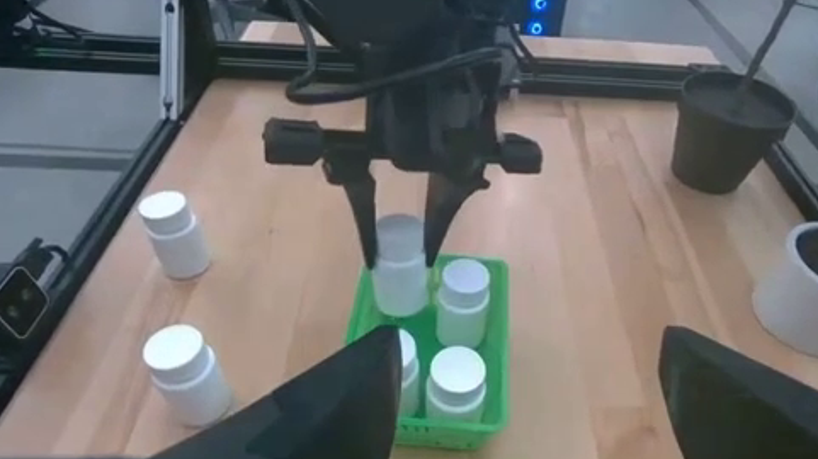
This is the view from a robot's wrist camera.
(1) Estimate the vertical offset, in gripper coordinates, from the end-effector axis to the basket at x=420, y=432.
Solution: 6.8 in down
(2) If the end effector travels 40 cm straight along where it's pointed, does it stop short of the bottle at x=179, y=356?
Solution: No
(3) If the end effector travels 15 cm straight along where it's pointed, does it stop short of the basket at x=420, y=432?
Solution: Yes
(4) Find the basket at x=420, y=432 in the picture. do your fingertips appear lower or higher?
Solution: Higher
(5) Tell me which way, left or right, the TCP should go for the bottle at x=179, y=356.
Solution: Left
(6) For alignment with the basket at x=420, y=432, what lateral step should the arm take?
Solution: 1.9 in to the left
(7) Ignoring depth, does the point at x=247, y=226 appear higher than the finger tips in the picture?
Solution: Yes
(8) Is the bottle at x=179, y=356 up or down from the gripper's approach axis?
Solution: Down
